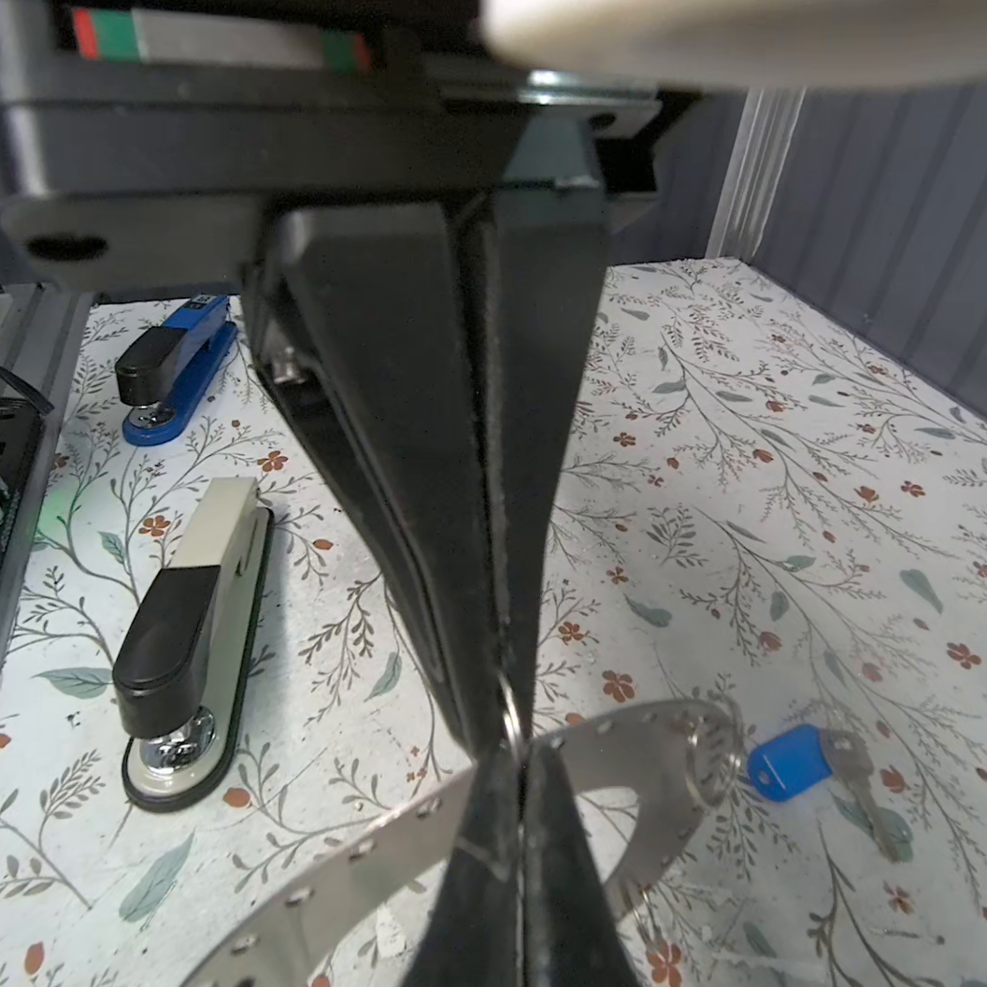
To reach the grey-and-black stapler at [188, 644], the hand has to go left.
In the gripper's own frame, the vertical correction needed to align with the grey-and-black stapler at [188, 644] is 9.4 cm down.
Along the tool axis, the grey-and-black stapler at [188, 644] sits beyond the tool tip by 12.2 cm.
